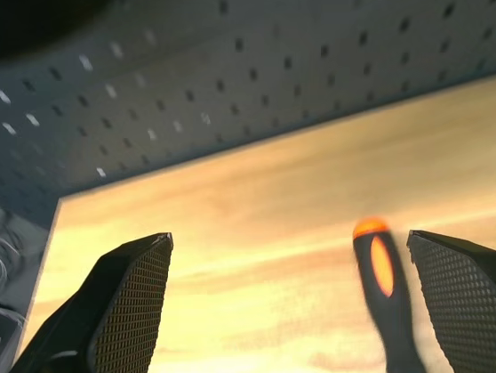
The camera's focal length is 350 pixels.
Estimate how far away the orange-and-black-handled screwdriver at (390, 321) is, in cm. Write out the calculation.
True size ≈ 1.9 cm
Opposite edges: (375, 325), (411, 317)
Apparent size = √((411 - 375)² + (325 - 317)²) = 37 px
Depth = focal length · true size / apparent size = 350 · 1.9 / 37 = 18.0 cm
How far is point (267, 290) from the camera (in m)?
0.23
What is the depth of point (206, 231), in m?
0.27
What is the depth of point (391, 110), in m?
0.26
